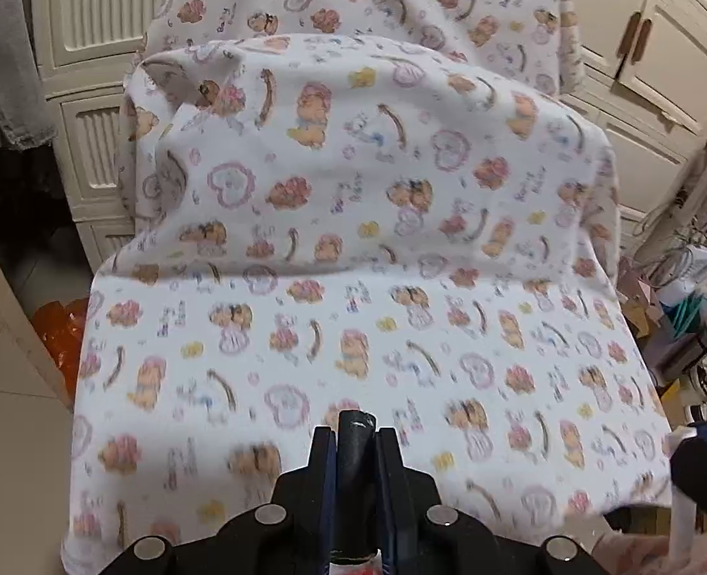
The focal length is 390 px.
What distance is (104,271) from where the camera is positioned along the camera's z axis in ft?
1.051

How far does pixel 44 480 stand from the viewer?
504mm

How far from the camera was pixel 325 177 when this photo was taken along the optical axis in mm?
284

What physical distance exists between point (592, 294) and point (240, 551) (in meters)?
0.505

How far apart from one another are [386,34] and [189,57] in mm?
257

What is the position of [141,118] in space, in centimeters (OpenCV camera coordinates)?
(-17.6, -14.9, 27.6)

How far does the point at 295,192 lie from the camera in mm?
285

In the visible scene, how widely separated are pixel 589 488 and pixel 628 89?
0.723 m

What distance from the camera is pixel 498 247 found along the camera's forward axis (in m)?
0.372

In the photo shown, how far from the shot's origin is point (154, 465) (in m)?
0.222

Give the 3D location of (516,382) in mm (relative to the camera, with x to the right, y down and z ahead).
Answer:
(149, 83, 328)

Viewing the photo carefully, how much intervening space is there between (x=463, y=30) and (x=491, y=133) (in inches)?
9.17

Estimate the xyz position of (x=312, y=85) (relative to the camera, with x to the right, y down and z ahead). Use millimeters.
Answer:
(-27, -139, 243)

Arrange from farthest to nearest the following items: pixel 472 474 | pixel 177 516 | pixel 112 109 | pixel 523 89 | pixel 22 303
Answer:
pixel 22 303 > pixel 112 109 > pixel 523 89 > pixel 472 474 > pixel 177 516

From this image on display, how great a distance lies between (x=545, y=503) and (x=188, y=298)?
1.144ft

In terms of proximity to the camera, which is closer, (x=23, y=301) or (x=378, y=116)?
(x=378, y=116)

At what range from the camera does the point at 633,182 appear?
0.716 metres

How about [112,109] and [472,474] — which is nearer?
[472,474]

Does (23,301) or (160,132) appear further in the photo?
(23,301)

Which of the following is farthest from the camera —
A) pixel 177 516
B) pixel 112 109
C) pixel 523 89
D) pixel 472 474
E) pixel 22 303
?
pixel 22 303

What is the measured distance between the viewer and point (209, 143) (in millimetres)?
241

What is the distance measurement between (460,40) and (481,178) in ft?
0.790

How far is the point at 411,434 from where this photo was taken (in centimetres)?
27.6
